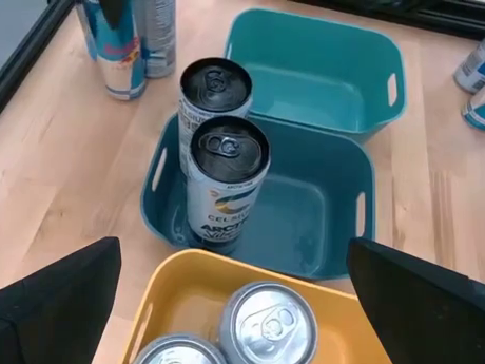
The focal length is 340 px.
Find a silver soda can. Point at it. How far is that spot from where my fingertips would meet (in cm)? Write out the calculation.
Where the fingertips would meet: pixel (241, 253), depth: about 11.0 cm
Silver soda can: pixel (268, 338), depth: about 20.6 cm
Forward = object depth - fingertip depth = 20.6 - 11.0 = 9.6 cm
Right of the fingertips: about 2.5 cm
Down from the fingertips: about 6.9 cm
Total distance = sqrt(forward^2 + right^2 + down^2) = sqrt(9.6^2 + 2.5^2 + 6.9^2) = 12.1 cm
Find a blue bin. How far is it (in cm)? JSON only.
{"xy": [323, 64], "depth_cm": 46.4}
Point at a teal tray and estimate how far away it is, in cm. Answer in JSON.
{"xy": [302, 227], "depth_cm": 37.5}
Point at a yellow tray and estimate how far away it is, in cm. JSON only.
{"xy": [196, 280], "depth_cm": 31.4}
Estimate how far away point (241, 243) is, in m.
0.36
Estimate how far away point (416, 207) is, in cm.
39.9
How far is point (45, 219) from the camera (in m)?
0.36
